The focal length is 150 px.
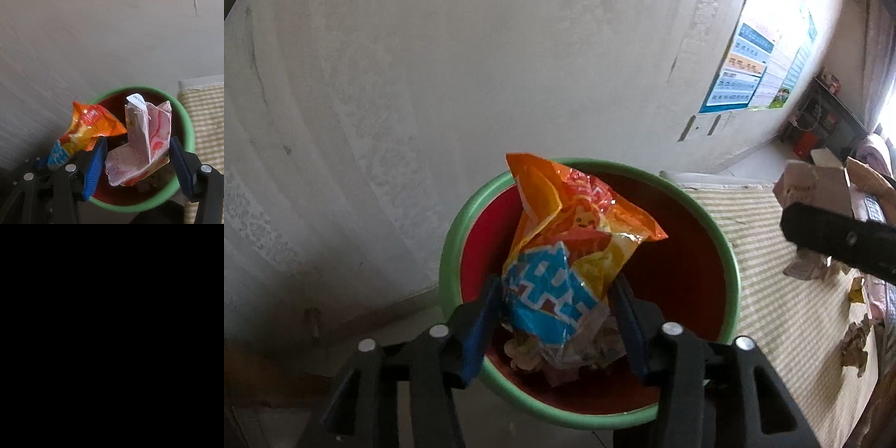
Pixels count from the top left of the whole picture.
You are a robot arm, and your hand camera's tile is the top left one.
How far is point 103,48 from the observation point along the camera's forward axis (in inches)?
13.89

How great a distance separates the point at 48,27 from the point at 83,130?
9.86 inches

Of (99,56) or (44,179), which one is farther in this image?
(99,56)

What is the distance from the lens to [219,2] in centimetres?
26.5

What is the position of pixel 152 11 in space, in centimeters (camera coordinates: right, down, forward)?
(8.9, -24.6, 28.9)

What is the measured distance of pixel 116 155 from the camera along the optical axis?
109 millimetres

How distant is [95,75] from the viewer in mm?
414

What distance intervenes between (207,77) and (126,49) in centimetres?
22.0

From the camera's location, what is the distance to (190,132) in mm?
185

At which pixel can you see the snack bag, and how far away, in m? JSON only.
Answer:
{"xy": [89, 127], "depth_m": 0.208}

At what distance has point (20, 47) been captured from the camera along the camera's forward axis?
0.291m

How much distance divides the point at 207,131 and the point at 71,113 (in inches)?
17.10

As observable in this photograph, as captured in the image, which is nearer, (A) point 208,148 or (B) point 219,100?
(A) point 208,148

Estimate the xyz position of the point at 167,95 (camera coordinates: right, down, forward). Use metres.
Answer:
(0.093, -0.028, 0.236)

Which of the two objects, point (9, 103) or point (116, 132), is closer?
point (116, 132)

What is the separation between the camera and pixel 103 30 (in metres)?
0.314

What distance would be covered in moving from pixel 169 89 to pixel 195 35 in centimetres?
23.2

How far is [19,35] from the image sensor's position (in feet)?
0.874
